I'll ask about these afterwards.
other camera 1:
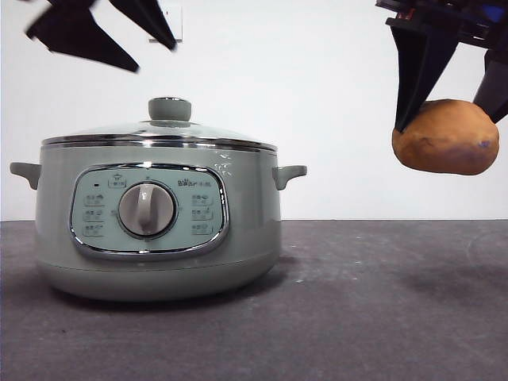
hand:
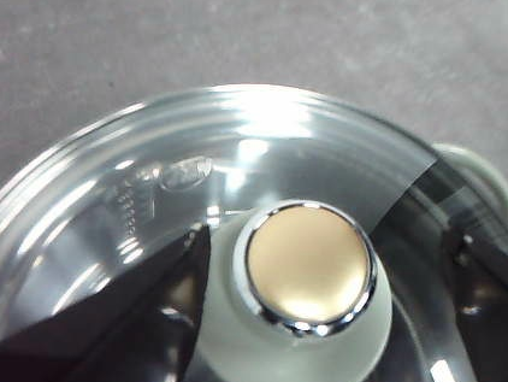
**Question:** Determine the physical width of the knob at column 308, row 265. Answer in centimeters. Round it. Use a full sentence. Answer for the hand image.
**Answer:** The physical width of the knob at column 308, row 265 comes out to 4 centimeters.

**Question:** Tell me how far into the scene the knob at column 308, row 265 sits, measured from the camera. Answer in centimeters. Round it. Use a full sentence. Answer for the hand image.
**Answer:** The knob at column 308, row 265 sits 17 centimeters from the camera.

